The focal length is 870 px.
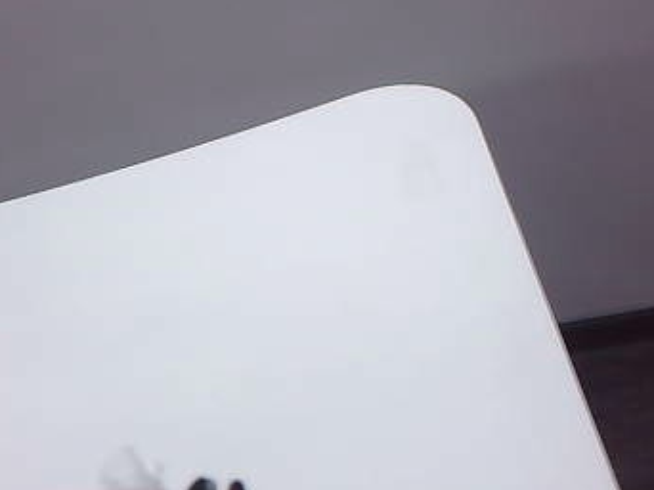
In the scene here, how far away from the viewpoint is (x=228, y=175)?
473 mm

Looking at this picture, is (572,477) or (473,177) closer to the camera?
(572,477)

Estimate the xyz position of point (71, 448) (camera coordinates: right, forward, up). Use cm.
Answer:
(-10.6, 37.0, -8.4)

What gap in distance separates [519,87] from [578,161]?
0.452 feet

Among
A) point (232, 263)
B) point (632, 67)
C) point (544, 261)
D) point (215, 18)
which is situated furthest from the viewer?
point (544, 261)

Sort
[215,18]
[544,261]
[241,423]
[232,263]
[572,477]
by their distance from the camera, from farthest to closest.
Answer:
[544,261], [215,18], [232,263], [241,423], [572,477]

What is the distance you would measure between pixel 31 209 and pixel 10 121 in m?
0.43

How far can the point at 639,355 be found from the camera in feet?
4.02

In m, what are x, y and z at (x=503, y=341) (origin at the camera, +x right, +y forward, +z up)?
(0.072, 0.362, -0.039)

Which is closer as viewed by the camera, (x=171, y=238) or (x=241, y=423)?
(x=241, y=423)

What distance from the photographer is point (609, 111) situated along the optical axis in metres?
0.93

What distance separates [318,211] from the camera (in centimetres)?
43.8

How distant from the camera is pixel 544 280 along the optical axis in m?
1.14

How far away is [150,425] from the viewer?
37.0 centimetres

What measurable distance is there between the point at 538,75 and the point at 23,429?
664 mm

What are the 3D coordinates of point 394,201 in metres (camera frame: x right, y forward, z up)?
(0.034, 0.432, 0.021)

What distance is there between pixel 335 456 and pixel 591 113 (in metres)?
0.69

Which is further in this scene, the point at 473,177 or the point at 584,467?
the point at 473,177

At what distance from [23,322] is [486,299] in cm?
22.3

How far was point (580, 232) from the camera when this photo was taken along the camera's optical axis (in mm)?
1074

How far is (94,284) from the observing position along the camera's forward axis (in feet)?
1.43

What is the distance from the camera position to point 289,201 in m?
0.45

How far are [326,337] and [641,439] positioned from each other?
0.88 m
